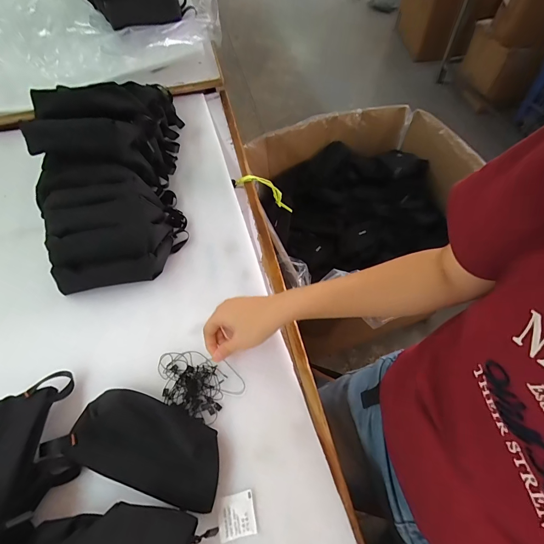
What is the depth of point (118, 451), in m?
0.378
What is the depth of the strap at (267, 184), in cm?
68.6
